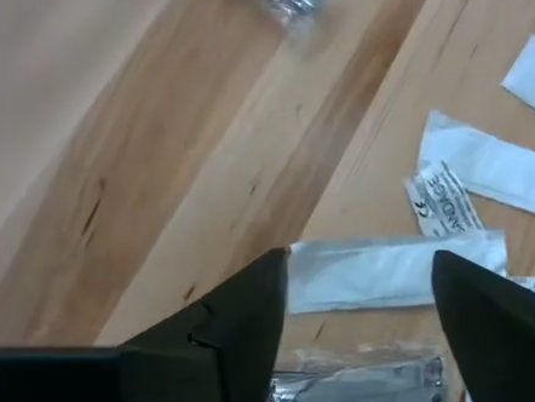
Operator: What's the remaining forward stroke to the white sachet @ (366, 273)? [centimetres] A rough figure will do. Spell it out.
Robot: four centimetres
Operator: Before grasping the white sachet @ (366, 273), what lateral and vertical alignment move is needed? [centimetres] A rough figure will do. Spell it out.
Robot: one centimetre to the right, two centimetres down
